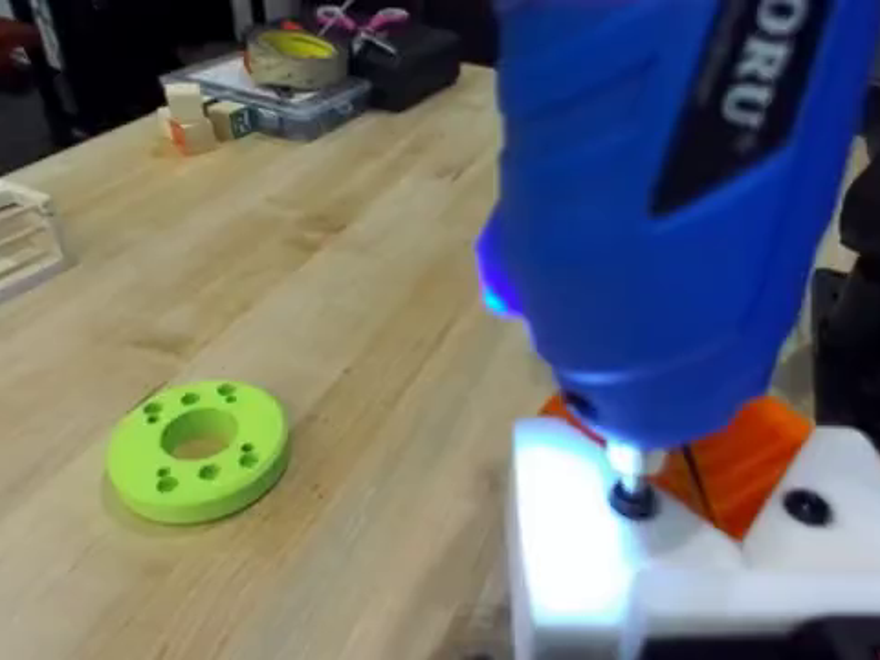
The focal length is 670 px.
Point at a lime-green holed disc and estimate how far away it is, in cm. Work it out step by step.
Pixel: (182, 486)
Edges: (109, 452), (286, 452)
Apparent size = 286 - 109 = 177 px
Real size ≈ 8.7 cm
Depth = focal length * real size / apparent size = 670 * 8.7 / 177 = 32.9 cm
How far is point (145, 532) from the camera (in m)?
0.321
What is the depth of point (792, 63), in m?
0.069
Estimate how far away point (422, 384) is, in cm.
41.9
